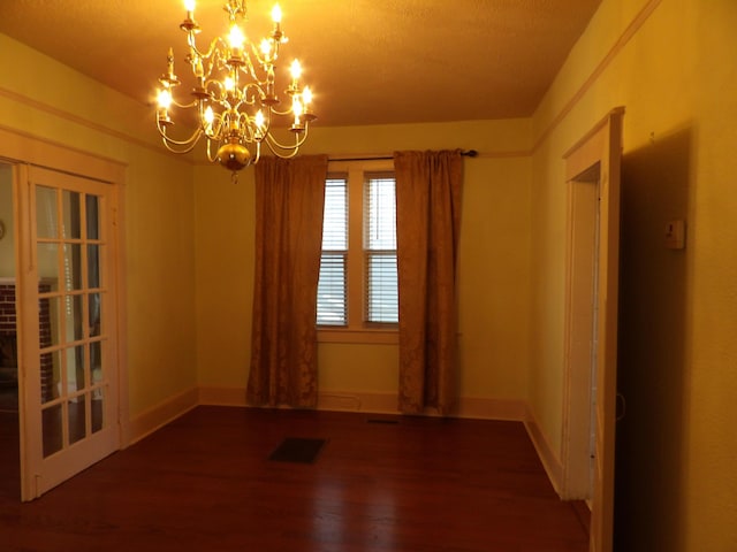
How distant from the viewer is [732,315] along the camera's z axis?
1.22 metres

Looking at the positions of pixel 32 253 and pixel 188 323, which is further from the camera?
pixel 188 323

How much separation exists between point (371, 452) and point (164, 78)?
9.38 ft

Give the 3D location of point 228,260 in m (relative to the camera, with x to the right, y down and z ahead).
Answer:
(-1.41, -0.16, 4.58)

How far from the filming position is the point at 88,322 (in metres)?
3.22

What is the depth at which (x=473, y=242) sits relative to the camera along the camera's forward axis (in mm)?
4227

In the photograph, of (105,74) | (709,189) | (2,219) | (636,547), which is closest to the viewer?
(709,189)

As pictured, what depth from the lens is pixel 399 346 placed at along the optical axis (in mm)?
4289

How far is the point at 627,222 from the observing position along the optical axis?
6.31ft

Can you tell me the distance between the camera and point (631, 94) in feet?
6.17

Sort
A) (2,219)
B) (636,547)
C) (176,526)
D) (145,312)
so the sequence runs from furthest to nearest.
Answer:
(2,219) → (145,312) → (176,526) → (636,547)

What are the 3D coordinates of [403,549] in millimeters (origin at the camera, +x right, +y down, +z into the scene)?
(181, 1407, 2344)

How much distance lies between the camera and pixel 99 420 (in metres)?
3.35

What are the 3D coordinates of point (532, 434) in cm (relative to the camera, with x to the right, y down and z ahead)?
(135, 131, 376)

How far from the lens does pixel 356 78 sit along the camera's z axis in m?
3.21

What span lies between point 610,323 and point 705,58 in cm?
86

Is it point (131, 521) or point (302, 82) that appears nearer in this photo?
point (131, 521)

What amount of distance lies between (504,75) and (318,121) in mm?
1768

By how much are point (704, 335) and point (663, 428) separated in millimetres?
427

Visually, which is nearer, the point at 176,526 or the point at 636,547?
the point at 636,547

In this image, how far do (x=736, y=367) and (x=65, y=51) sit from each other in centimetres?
361

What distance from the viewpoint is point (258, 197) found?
4355 mm

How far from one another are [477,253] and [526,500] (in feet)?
7.00
